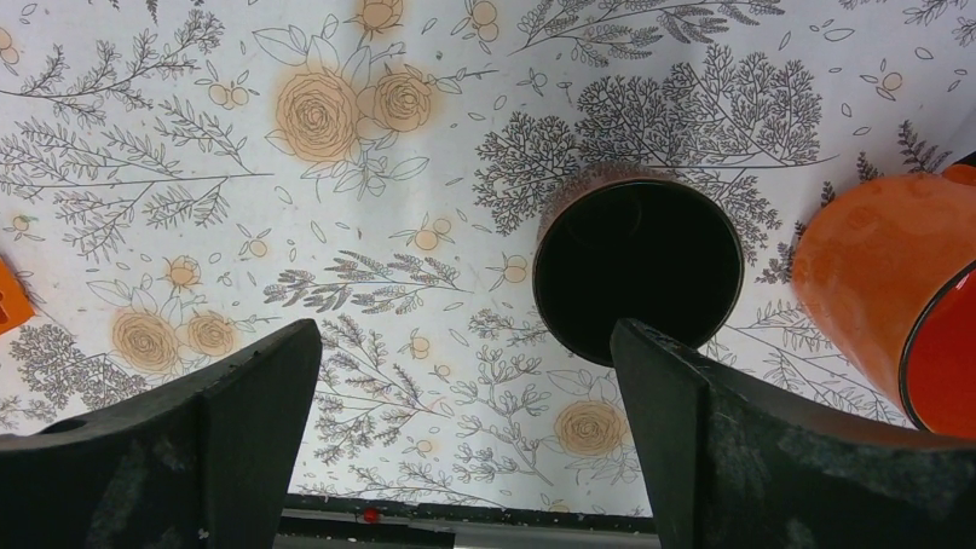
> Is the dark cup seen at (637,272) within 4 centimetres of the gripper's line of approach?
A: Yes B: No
B: No
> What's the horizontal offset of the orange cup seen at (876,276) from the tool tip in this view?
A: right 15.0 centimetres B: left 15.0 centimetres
A: right 15.0 centimetres
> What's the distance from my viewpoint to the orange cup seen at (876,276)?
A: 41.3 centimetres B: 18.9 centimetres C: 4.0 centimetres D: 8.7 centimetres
B: 18.9 centimetres
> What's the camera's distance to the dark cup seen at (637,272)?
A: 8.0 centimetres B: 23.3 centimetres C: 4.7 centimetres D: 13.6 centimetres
B: 23.3 centimetres
